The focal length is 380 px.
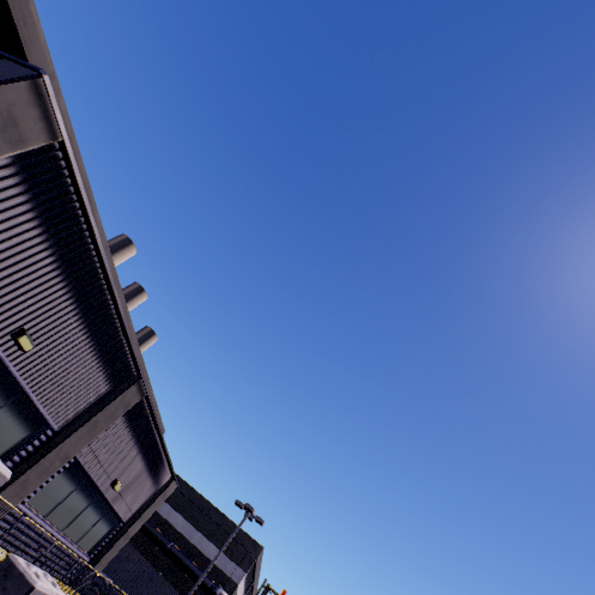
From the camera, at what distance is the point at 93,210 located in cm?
1607

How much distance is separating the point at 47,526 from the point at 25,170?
34.5ft

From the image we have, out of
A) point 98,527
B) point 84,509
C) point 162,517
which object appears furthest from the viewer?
point 162,517

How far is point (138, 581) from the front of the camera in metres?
27.4

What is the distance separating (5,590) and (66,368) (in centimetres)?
446

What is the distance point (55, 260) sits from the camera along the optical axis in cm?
761

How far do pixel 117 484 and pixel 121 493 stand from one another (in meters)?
1.20

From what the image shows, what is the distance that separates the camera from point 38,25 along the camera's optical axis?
11.8m

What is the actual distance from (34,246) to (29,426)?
4776 mm

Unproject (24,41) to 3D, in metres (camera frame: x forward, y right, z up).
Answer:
(11.70, -8.23, 7.62)

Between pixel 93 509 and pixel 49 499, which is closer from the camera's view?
pixel 49 499

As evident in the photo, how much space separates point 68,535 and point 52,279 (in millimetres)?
10009

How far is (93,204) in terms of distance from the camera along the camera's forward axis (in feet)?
52.3

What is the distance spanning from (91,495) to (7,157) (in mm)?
11168

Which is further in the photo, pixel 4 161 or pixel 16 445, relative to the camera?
pixel 16 445

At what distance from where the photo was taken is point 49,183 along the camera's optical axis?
6.87 m

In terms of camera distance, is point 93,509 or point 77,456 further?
point 93,509

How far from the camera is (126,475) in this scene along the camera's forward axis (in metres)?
13.6

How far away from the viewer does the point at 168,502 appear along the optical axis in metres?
35.7

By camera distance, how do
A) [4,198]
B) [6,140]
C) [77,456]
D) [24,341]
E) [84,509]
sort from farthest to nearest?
[84,509]
[77,456]
[24,341]
[4,198]
[6,140]

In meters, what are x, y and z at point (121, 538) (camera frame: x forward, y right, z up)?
(15.04, -7.22, -9.81)

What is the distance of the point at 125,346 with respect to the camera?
1045cm

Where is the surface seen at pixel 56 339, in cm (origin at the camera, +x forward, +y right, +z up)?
(845, -542, -96)
